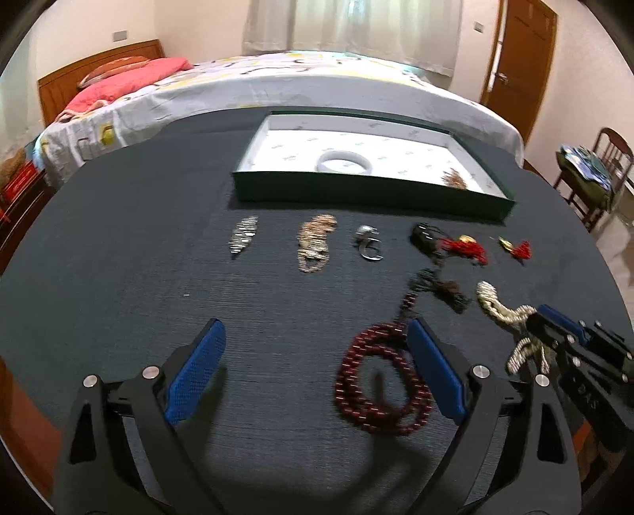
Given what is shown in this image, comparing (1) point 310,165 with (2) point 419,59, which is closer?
(1) point 310,165

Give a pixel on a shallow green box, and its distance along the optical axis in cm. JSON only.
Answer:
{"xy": [373, 198], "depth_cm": 23.3}

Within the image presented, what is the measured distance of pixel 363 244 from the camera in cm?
20.5

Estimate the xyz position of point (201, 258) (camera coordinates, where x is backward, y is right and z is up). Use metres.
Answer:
(-0.186, -0.095, -0.003)

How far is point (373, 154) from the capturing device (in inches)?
12.56

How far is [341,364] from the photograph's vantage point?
0.137 metres

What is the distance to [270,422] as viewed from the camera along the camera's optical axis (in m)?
0.113

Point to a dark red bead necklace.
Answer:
(380, 380)

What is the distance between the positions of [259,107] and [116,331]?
57.2 cm

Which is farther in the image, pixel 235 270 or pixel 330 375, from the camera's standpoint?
pixel 235 270

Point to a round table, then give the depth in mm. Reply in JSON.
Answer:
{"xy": [119, 238], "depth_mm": 196}

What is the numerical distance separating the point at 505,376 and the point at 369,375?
11.2 centimetres

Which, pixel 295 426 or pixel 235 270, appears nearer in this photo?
pixel 295 426

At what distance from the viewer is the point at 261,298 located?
16.7 centimetres

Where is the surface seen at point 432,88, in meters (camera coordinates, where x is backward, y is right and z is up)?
(-0.563, 0.356, 0.516)

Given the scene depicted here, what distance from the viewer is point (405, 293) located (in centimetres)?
17.5

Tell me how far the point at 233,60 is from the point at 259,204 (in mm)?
1616

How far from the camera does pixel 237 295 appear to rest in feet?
0.547

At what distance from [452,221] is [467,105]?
526 millimetres

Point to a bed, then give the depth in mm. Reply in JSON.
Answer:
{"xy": [317, 91], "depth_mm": 509}

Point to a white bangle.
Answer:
(346, 163)

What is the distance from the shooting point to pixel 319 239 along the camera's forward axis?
0.667 ft
